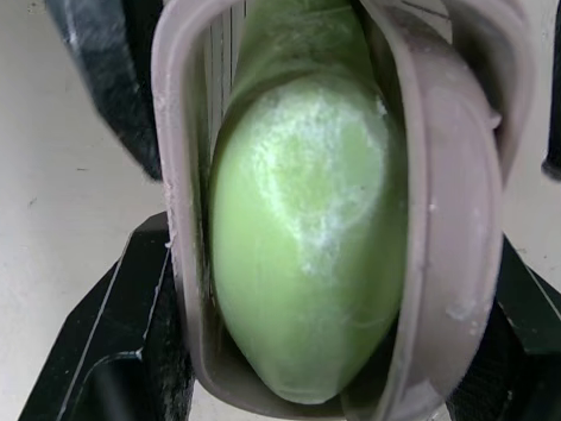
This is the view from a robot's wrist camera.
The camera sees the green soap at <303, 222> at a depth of 5.4 centimeters.
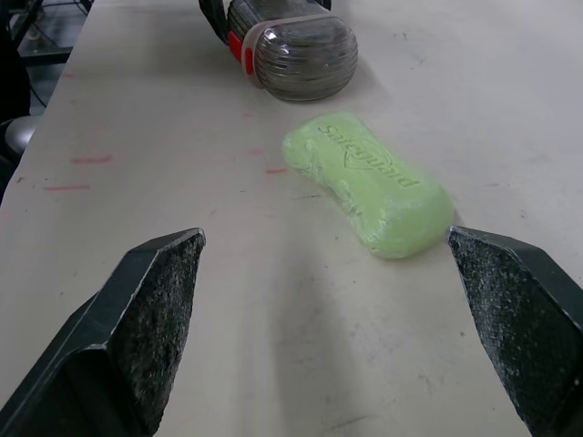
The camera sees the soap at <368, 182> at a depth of 15.8 centimeters.
